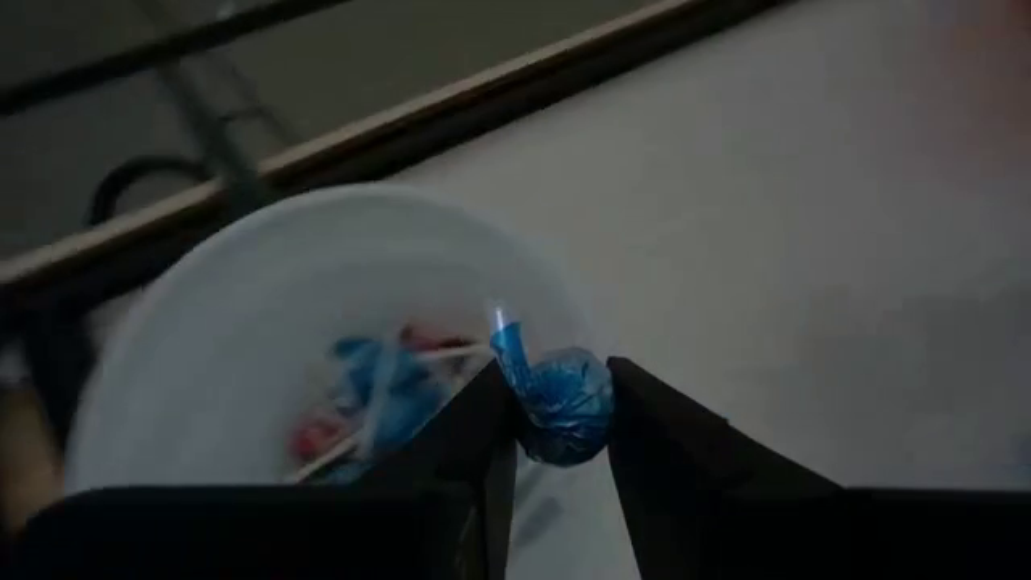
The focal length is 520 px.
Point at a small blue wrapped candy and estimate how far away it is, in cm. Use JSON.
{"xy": [561, 410], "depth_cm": 8.5}
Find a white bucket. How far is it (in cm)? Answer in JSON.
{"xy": [242, 355], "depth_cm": 18.2}
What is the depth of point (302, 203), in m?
0.16
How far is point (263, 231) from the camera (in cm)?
16.2
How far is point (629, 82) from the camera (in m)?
0.34
